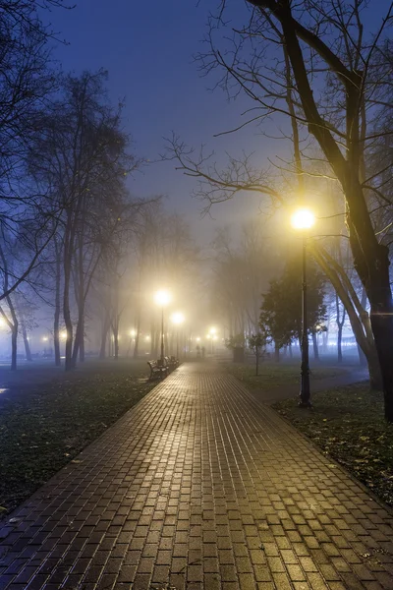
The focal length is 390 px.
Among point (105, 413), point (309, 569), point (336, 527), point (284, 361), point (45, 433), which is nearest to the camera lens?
point (309, 569)

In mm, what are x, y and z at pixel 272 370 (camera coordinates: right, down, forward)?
(4831, 4769, 24625)

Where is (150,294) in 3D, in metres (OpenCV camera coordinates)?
(-5.29, -0.06, 44.94)

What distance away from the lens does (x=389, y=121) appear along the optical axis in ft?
43.9

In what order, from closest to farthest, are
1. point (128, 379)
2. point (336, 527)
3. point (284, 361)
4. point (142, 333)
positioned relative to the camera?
1. point (336, 527)
2. point (128, 379)
3. point (284, 361)
4. point (142, 333)

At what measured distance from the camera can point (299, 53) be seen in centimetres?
822

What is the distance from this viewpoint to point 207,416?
31.0 feet

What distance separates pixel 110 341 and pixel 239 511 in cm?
5197

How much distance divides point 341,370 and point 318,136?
19846mm

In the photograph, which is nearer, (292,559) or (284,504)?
(292,559)

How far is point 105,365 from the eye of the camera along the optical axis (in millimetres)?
29859

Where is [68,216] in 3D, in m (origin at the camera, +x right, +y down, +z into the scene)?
(-7.11, -4.33, 21.52)

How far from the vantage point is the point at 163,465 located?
567cm

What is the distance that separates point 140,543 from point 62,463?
9.17 feet

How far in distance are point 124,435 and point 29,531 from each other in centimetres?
394

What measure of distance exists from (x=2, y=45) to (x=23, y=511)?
24.1ft

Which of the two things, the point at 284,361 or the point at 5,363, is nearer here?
the point at 284,361

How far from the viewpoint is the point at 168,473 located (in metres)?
5.31

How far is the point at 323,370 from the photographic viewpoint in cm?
2530

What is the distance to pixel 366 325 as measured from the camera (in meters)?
14.3

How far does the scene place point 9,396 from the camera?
1348 cm

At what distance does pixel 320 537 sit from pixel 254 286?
37.8m
